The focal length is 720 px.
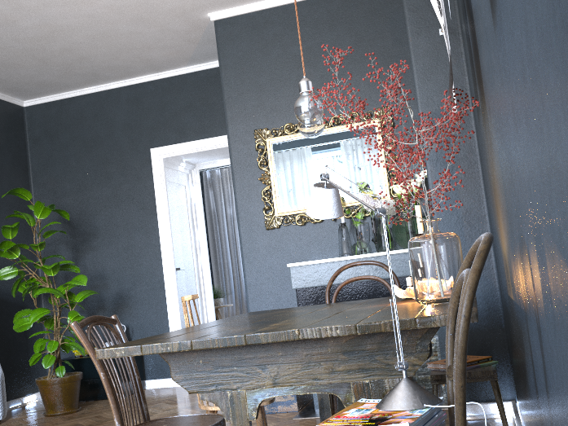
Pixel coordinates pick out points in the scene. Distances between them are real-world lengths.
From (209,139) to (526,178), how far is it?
18.1ft

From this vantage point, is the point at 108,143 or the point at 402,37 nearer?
the point at 402,37

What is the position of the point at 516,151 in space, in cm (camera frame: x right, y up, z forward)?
(50, 13, 157)

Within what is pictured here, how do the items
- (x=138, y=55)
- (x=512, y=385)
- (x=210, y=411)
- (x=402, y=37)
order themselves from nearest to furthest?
(x=210, y=411)
(x=512, y=385)
(x=402, y=37)
(x=138, y=55)

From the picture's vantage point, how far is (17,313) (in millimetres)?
6191

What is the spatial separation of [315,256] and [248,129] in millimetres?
1108

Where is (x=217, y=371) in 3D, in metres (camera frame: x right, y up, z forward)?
(-0.21, -0.50, 2.25)

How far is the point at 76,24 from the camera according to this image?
5.51 m

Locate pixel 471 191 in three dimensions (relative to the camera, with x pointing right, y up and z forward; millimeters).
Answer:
(1038, 117, 4035)

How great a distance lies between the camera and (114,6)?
5.29m

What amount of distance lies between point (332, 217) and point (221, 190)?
9552 millimetres

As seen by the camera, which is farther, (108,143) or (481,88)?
(108,143)

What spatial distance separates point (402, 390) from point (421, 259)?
2.48 feet

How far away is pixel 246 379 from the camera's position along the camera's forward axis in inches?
87.6

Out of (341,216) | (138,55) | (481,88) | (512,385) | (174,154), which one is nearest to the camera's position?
(341,216)

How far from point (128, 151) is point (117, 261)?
1.07 metres

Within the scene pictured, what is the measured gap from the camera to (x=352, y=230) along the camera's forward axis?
5.10m

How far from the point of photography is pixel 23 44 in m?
5.79

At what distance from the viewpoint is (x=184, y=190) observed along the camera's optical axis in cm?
761

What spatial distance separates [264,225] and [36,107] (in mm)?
3247

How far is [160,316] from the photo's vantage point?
22.5ft

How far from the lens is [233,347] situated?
2243 millimetres

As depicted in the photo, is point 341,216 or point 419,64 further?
point 419,64
